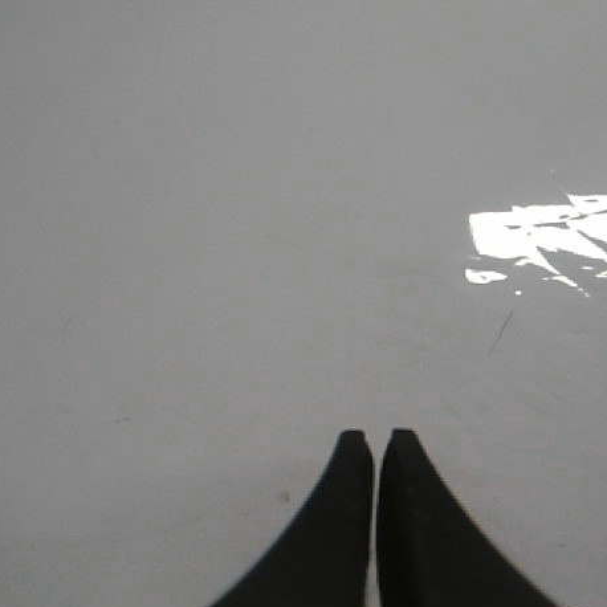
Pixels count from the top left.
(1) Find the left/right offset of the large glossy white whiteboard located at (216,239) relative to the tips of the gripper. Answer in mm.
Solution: 57 millimeters to the left.
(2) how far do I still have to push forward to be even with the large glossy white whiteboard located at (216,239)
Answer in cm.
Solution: 13.6 centimeters.
